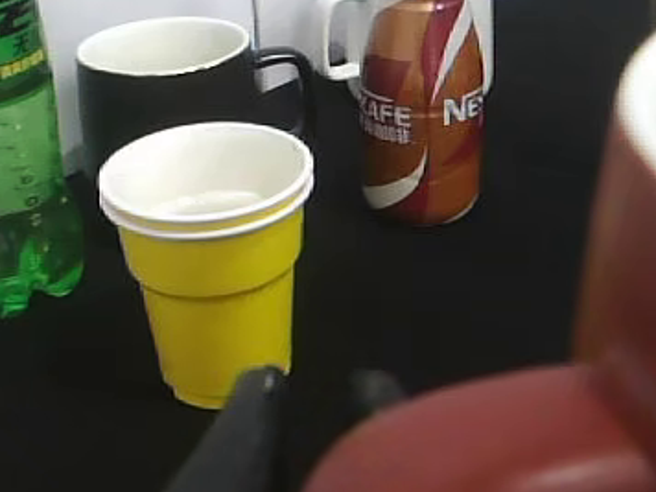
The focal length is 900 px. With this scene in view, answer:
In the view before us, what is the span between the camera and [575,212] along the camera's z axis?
1.438 feet

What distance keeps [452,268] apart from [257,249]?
0.440ft

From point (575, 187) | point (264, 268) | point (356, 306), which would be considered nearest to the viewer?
point (264, 268)

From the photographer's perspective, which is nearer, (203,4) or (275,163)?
(275,163)

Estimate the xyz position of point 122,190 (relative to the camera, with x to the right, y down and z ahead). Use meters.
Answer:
(-0.072, -0.019, 0.312)

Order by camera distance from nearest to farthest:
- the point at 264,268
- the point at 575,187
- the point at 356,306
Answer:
1. the point at 264,268
2. the point at 356,306
3. the point at 575,187

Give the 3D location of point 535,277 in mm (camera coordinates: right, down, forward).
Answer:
(88, 13, 393)

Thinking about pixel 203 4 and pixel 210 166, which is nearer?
pixel 210 166

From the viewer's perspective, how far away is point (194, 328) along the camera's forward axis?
30.9cm

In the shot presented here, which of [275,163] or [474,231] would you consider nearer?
[275,163]

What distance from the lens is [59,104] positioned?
478 millimetres

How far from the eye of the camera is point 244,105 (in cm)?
41.5

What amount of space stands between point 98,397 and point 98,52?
17.4 centimetres

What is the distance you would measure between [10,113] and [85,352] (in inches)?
3.83

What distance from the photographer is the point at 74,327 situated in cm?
36.9

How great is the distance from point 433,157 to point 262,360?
0.14 metres

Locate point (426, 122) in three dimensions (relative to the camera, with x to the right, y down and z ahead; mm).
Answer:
(44, -55, 405)

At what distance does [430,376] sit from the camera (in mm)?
339

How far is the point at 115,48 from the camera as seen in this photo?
432 millimetres

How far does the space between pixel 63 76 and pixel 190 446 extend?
0.25 m

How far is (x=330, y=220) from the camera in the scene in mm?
441

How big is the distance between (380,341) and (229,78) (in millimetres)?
137

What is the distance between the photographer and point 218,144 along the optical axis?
1.114 ft
